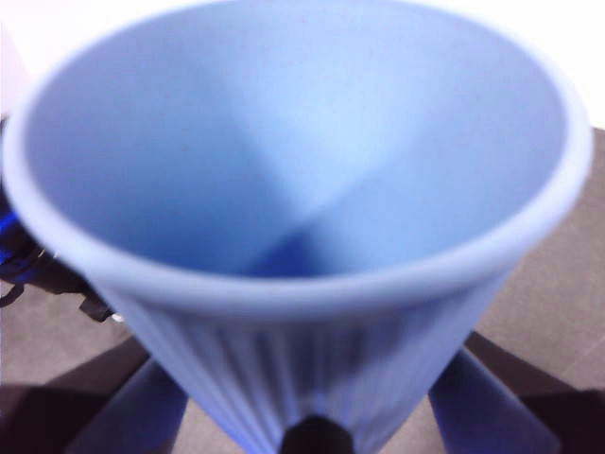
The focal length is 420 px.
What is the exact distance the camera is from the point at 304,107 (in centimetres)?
10.4

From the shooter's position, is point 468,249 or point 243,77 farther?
point 243,77

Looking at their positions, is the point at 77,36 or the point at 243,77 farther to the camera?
the point at 77,36

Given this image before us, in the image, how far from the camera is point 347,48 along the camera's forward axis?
0.309 feet

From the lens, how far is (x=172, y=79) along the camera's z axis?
0.294 ft

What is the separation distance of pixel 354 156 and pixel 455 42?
3.6cm

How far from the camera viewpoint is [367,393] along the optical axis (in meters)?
0.065

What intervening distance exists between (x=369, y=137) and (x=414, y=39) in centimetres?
2.5

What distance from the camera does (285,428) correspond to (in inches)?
2.89

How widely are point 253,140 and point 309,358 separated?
68 millimetres

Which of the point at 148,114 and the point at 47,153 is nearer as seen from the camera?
the point at 47,153

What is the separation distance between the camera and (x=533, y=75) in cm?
6.7

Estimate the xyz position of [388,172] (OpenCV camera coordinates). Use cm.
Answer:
(2.0, -1.3, 10.6)

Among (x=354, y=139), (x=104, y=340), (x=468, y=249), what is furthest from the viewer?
(x=104, y=340)

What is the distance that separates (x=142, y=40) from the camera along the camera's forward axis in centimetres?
8.2

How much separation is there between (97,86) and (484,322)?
443 millimetres

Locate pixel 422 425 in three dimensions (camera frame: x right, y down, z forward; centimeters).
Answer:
(9.7, 17.3, 37.2)

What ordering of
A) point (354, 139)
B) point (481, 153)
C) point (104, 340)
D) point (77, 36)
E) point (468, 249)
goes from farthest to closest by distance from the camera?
point (77, 36) > point (104, 340) > point (354, 139) > point (481, 153) > point (468, 249)

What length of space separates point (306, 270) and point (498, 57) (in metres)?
0.082

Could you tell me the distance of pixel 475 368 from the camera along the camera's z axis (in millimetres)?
85

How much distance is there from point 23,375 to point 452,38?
0.479 metres

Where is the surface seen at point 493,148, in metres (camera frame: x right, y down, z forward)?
(0.033, -0.014, 0.077)

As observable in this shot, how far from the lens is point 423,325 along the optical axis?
52mm
